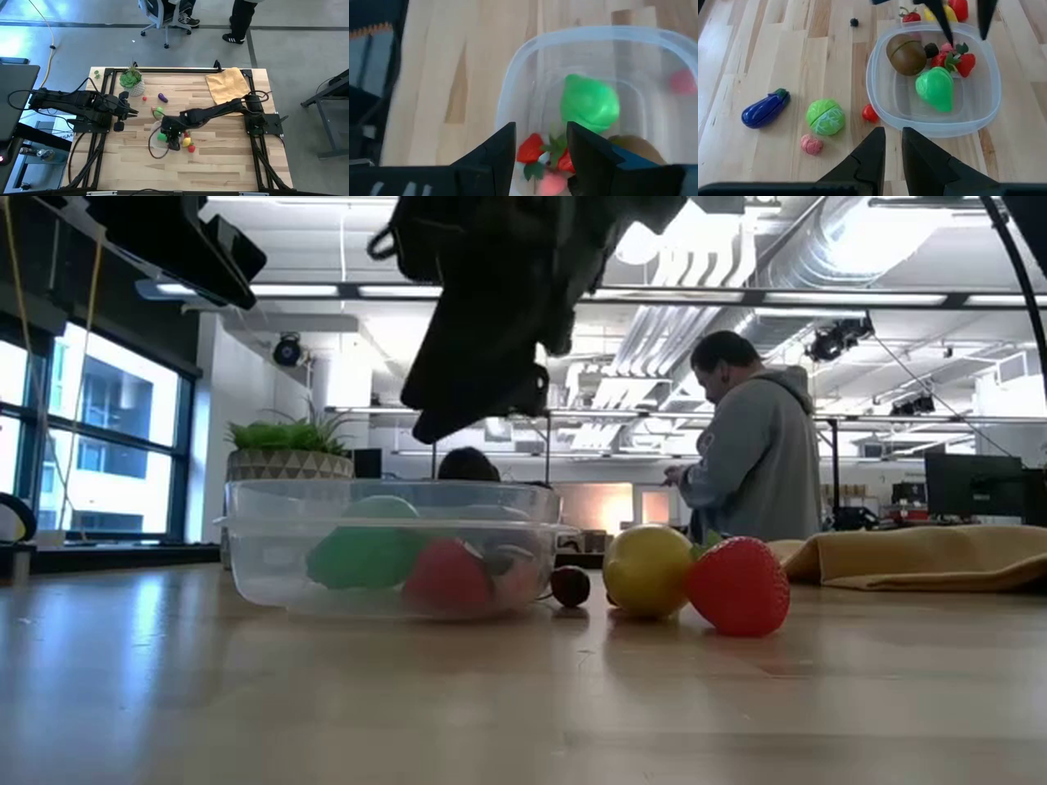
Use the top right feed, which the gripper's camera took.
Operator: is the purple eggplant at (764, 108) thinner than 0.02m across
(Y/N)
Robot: N
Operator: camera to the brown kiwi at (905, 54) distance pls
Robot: 0.324m
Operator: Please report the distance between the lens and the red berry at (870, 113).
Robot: 0.314m
